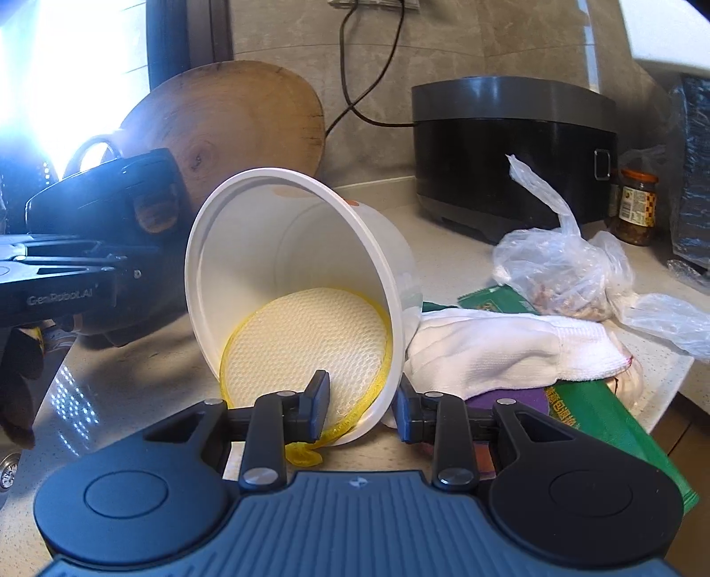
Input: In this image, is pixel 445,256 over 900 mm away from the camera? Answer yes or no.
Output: no
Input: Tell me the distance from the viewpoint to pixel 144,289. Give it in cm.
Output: 28.0 cm
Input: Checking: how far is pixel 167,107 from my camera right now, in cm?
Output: 39.7 cm
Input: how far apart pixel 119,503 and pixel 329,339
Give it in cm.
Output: 12.9 cm
